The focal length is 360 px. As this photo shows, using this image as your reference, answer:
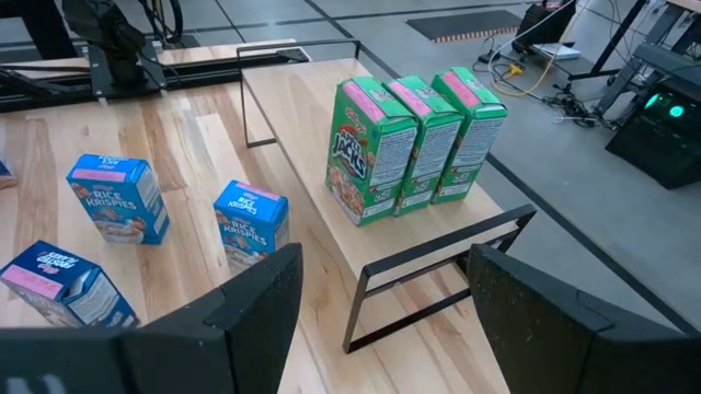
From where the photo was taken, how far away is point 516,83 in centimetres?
281.0

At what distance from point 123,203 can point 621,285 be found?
6.335ft

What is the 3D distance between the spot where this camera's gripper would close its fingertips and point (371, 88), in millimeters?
227

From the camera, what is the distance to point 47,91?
63.0cm

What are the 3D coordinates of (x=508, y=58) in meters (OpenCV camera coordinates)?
(1.351, -1.240, 3.110)

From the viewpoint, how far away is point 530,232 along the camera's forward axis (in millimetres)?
1742

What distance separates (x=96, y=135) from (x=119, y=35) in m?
0.180

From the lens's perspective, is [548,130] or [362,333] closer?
[362,333]

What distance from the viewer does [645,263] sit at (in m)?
1.704

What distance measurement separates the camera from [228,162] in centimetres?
61.0

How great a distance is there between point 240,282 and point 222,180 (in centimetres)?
54.0

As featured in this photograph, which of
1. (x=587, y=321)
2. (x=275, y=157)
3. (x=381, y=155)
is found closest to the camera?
(x=587, y=321)

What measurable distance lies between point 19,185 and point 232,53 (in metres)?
0.501

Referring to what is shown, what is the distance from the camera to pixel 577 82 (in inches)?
113.78

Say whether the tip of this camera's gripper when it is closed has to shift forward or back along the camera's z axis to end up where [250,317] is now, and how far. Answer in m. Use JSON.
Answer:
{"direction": "back", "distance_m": 0.042}

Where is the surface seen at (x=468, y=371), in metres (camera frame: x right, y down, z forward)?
(0.133, 0.204, 0.417)

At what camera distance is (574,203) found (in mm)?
1936

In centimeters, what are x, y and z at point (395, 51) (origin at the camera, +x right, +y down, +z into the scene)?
(33.2, -120.4, 289.6)

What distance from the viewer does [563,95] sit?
2.707 meters

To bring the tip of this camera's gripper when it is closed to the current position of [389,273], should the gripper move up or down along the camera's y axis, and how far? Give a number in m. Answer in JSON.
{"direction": "down", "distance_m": 0.046}

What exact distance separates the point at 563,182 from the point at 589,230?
13.89 inches

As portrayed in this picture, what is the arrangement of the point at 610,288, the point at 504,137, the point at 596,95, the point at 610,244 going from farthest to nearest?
the point at 596,95
the point at 504,137
the point at 610,244
the point at 610,288

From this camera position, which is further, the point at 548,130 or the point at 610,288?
the point at 548,130

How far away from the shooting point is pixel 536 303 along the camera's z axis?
7.2 cm

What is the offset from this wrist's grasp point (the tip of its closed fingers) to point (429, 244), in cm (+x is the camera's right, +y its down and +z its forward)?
(5.6, 2.2, 20.6)

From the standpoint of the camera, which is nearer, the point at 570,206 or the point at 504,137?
the point at 570,206

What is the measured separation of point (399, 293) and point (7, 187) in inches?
23.09
